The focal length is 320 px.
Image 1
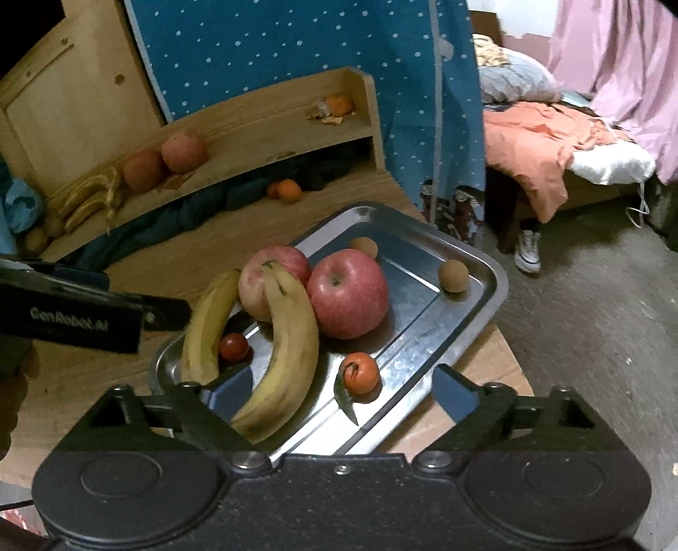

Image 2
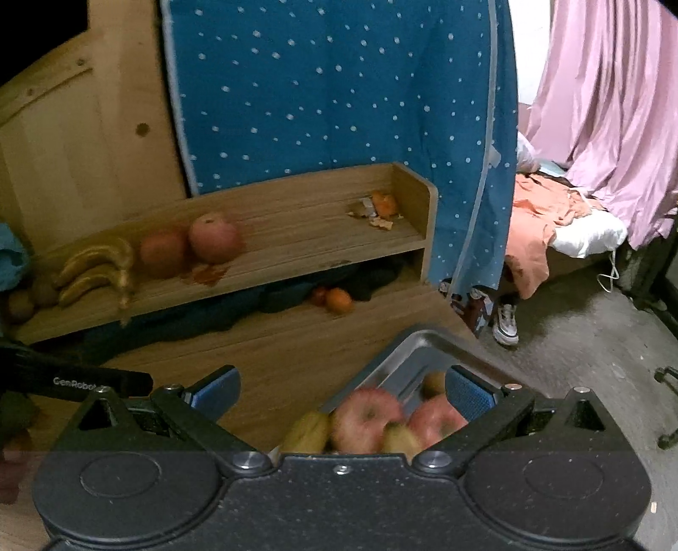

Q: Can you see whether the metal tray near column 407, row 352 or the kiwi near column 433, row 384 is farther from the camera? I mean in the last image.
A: The metal tray is deeper.
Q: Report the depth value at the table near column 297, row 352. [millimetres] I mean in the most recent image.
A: That's 356 mm.
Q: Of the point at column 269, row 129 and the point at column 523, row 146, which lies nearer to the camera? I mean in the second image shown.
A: The closer one is the point at column 269, row 129.
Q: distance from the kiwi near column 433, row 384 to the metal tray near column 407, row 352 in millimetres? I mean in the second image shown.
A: It comes to 56 mm.
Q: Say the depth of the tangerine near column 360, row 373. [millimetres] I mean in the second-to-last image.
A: It's about 212 mm away.
